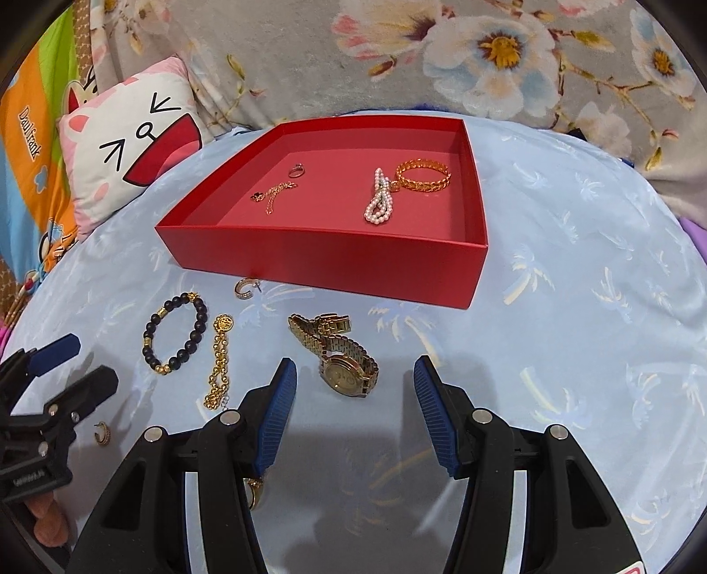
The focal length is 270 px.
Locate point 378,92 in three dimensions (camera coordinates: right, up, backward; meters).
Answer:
(0.040, 0.357, -0.379)

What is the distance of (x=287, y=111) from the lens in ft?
1.471

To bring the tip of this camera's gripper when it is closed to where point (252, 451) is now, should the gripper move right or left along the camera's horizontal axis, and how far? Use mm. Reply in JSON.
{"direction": "left", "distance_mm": 31}

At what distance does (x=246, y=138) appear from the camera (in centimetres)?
41.8

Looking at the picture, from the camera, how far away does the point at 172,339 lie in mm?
162

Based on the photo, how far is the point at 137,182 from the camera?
37.5 cm

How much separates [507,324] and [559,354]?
0.126ft

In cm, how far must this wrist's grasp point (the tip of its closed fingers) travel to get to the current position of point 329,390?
1.8

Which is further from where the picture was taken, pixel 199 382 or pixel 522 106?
pixel 522 106

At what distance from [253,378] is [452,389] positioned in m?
0.104

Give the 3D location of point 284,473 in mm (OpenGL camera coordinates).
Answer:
(-33, -82, -105)

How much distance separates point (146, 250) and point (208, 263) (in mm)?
141

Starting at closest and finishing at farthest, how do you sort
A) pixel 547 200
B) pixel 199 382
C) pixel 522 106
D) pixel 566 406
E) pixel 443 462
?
pixel 443 462, pixel 566 406, pixel 199 382, pixel 547 200, pixel 522 106

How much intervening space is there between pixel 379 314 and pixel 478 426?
0.097 meters

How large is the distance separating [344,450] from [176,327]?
147mm

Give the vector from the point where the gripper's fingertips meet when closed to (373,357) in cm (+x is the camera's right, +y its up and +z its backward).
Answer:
(0.8, 0.5, -1.2)

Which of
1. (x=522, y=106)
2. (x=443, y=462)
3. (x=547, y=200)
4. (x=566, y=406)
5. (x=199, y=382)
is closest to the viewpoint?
(x=443, y=462)

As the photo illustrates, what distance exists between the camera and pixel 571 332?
0.131m

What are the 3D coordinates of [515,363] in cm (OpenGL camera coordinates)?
(8.6, -3.6, -12.6)

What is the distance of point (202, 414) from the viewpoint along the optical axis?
0.413ft

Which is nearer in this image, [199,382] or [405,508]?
[405,508]

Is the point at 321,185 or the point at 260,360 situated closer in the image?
the point at 260,360

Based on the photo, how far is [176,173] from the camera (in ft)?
1.327

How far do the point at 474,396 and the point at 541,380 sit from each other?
4.1 cm

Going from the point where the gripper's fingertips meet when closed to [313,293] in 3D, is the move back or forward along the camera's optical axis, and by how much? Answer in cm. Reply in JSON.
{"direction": "forward", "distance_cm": 4.7}

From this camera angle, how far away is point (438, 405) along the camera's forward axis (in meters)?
0.084

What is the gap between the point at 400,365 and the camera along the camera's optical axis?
137mm
